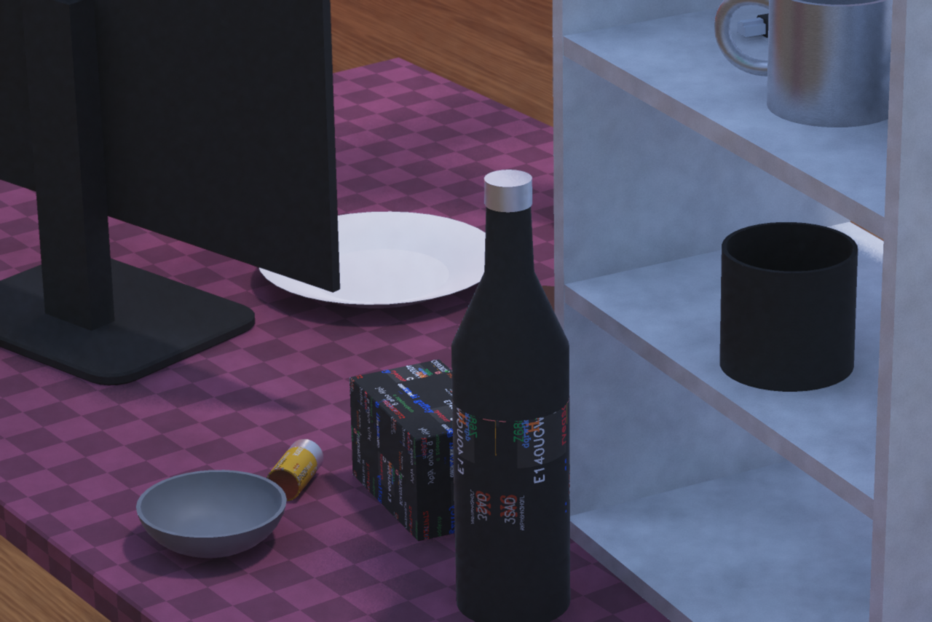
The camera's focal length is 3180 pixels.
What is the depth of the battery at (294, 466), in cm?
220.8
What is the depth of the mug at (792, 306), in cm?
195.5
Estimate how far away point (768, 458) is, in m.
2.268
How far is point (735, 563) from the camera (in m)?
2.135
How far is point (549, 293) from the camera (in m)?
2.579
